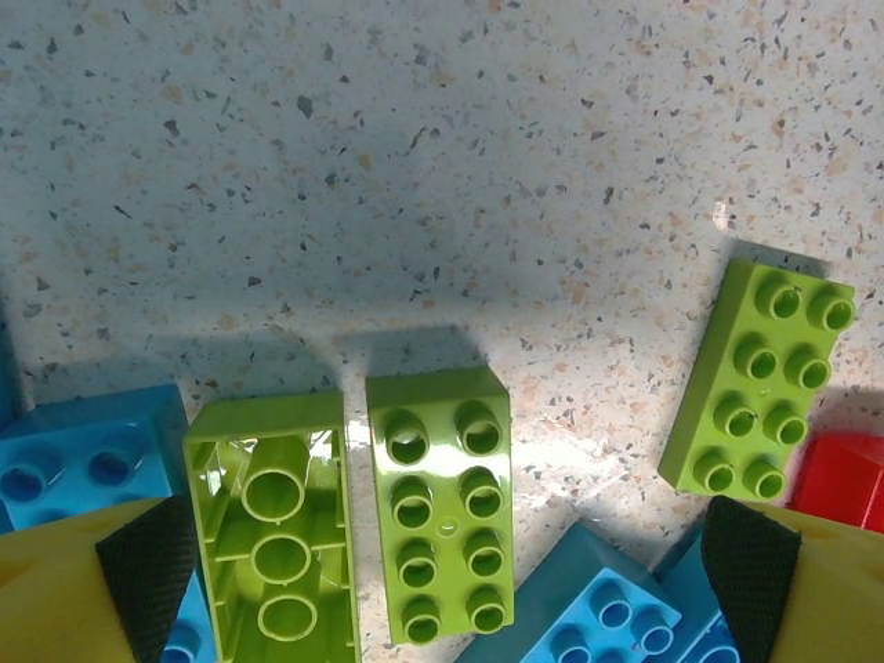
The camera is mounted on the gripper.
[request] Taking the top-left corner as the origin, which would have the maximum y pixel coordinate, the blue brick at pixel (590,604) or the light green lego at pixel (778,321)?
[reply] the blue brick
[request] From the camera's view, which way should the light green brick at pixel (265,459) be slid if it is meant to get closer to the blue brick at pixel (590,604) sideways: left or right?
[reply] right
[request] A box must be placed so both the blue brick at pixel (590,604) and the light green brick at pixel (265,459) are to its left in the image. Which one should it sit just beside, the blue brick at pixel (590,604) or the light green brick at pixel (265,459)?
[reply] the blue brick
[request] In a coordinate system for this image where y increases upward, would the light green brick at pixel (265,459) get a higher y value than the light green lego at pixel (778,321)?
[reply] no
[request] Where, left or right, would the light green lego at pixel (778,321) be in a top-bottom flipped copy of the picture?
[reply] right
[request] To centre the light green lego at pixel (778,321) in the shot, which way should the camera pan, left or right?
[reply] right
